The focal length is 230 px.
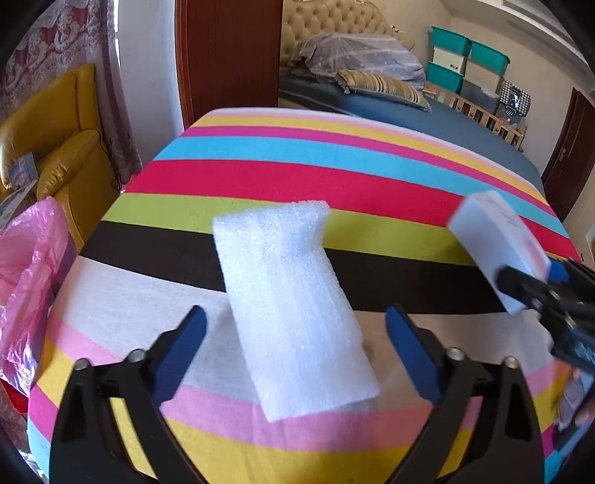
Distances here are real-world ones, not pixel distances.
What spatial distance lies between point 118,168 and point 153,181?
4.653ft

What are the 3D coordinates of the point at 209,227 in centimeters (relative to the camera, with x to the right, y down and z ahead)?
(-6.9, -1.4, 17.1)

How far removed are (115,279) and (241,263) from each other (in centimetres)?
12.1

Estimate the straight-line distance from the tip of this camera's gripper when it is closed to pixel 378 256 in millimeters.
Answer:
71

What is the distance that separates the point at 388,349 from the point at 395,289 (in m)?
0.04

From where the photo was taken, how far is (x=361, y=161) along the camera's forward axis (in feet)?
0.82

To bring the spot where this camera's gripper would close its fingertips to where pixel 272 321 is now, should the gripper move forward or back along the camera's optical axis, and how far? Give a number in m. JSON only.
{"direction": "back", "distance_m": 0.040}

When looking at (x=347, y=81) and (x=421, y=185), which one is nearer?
(x=421, y=185)

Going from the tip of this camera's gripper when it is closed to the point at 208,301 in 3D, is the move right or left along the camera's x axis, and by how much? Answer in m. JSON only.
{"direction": "left", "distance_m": 0.055}

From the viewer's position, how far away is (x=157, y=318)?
0.12 m

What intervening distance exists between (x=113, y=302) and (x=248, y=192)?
14.7 centimetres

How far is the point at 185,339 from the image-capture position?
0.274 ft

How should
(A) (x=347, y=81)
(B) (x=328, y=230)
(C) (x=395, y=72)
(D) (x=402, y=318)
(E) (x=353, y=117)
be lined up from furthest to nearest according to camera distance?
1. (C) (x=395, y=72)
2. (A) (x=347, y=81)
3. (E) (x=353, y=117)
4. (B) (x=328, y=230)
5. (D) (x=402, y=318)

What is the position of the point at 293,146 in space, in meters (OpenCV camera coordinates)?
(-0.004, -0.121, 0.265)

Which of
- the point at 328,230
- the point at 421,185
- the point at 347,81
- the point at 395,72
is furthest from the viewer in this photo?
the point at 395,72

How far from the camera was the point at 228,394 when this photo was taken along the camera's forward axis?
97 millimetres

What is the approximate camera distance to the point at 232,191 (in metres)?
0.20

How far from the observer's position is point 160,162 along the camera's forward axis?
24.1 cm

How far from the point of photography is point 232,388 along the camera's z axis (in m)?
0.10

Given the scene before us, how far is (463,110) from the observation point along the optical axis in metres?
2.07

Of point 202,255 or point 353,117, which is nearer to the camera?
point 202,255

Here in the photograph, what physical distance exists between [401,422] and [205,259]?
0.534ft

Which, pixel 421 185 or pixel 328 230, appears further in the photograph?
pixel 421 185

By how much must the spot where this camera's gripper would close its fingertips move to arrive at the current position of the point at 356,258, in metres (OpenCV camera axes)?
(0.043, -0.025, 0.028)

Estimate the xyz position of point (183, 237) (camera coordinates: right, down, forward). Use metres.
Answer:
(-0.088, -0.005, 0.163)

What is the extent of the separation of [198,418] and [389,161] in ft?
1.02

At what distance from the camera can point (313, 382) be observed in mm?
82
